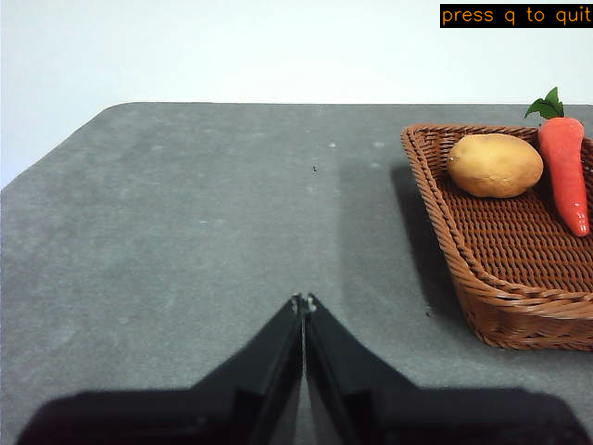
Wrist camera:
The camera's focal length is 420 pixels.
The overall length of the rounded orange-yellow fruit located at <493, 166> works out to 3 inches.
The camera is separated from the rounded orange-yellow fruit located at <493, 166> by 15 inches.
